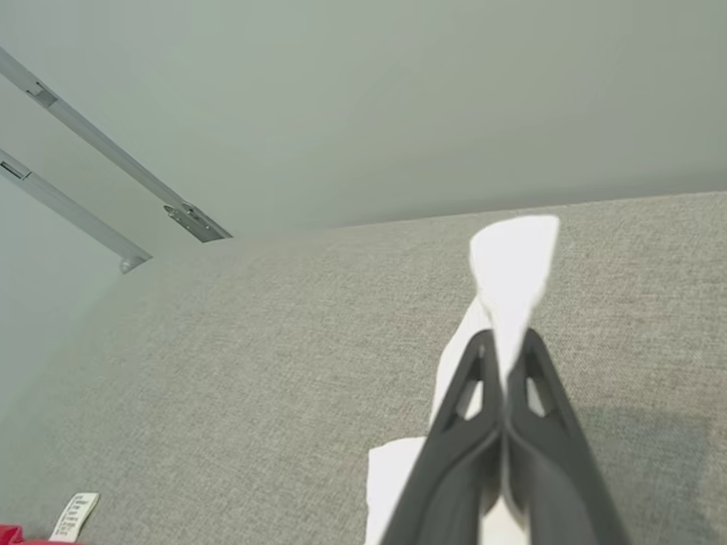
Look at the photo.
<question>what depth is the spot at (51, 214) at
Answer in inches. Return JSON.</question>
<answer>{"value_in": 37.6}</answer>
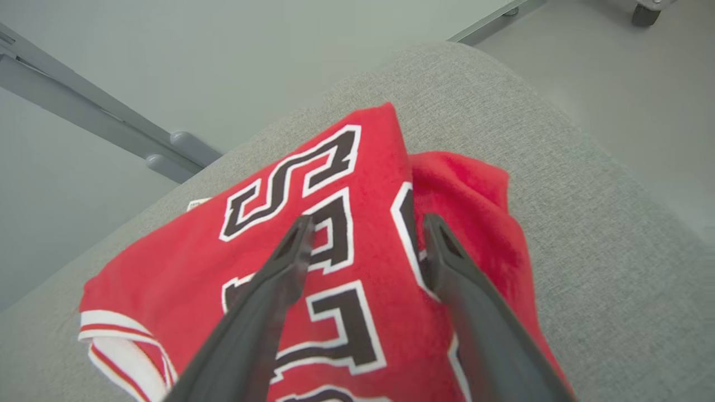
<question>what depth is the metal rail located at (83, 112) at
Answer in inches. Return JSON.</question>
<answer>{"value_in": 16.0}</answer>
